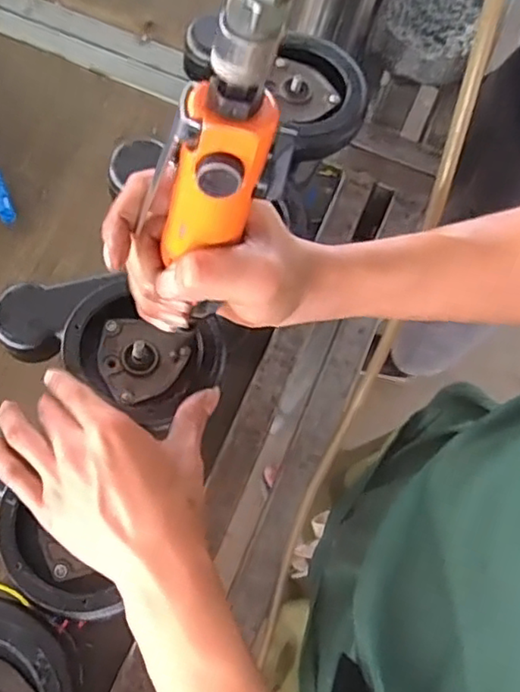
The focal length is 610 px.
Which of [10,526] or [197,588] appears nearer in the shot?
[197,588]

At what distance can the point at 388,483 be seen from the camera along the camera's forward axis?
47.2 cm

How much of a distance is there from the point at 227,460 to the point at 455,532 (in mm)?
261

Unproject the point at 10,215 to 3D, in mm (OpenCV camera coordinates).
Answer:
(-276, -141, 634)

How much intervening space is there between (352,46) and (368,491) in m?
0.535

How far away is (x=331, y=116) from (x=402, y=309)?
0.809 ft

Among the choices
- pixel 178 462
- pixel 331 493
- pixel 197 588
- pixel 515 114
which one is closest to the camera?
pixel 197 588

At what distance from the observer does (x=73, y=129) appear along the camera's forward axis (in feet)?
2.317

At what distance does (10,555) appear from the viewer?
352 mm

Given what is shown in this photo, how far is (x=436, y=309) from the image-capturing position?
377 mm

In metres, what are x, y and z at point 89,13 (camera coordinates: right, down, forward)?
(-0.226, -0.424, 0.786)

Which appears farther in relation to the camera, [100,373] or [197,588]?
[100,373]

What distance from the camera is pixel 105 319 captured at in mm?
440

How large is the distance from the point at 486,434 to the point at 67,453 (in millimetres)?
249

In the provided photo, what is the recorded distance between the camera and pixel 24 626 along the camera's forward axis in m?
0.339

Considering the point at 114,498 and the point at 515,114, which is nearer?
the point at 114,498

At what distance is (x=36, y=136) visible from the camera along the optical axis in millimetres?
697

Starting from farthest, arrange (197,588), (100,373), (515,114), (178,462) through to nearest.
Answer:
1. (515,114)
2. (100,373)
3. (178,462)
4. (197,588)

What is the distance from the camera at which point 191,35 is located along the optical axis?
1.794ft

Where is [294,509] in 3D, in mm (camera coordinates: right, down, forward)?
(28, 159, 583)

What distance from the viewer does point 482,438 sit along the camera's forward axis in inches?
15.29

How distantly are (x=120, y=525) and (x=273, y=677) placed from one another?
1.084 ft

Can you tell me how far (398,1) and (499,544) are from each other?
72.8cm
